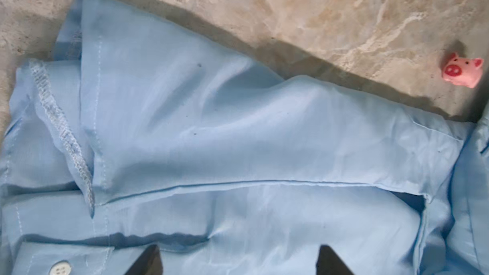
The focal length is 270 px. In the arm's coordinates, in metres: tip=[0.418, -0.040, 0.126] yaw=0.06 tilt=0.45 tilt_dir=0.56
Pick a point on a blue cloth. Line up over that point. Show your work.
Blue cloth: pixel (164, 145)
Spot straight below the gripper: (175, 142)
Gap right in the picture ≈ -0.006 m
Gap up in the picture ≈ -0.002 m
Picture right, in the arm's axes = (cos(yaw), sin(yaw)) = (cos(0.06), sin(0.06)) = (0.998, 0.060)
Picture up, in the arm's axes = (-sin(yaw), cos(yaw)) = (-0.060, 0.998)
Move = gap right × picture right + gap up × picture up = -0.006 × (0.998, 0.060) + (-0.002) × (-0.060, 0.998) = (-0.006, -0.002) m
Target = tip + move = (0.418, -0.040) + (-0.006, -0.002) = (0.412, -0.042) m
Distance to move = √((-0.006)² + (-0.002)²) = 0.006 m
Lined up already (within 0.02 m)? 0.006 < 0.02, so yes
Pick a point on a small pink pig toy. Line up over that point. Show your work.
Small pink pig toy: pixel (461, 71)
Spot straight below the gripper: (175, 142)
Gap right in the picture ≈ 0.310 m
Gap up in the picture ≈ 0.029 m
Picture right, in the arm's axes = (cos(yaw), sin(yaw)) = (cos(0.06), sin(0.06)) = (0.998, 0.060)
Picture up, in the arm's axes = (-sin(yaw), cos(yaw)) = (-0.060, 0.998)
Move = gap right × picture right + gap up × picture up = 0.310 × (0.998, 0.060) + 0.029 × (-0.060, 0.998) = (0.308, 0.048) m
Target = tip + move = (0.418, -0.040) + (0.308, 0.048) = (0.726, 0.008) m
Distance to move = √(0.308² + 0.048²) = 0.312 m
Lined up already (within 0.02 m)? 0.312 ≥ 0.02, so no
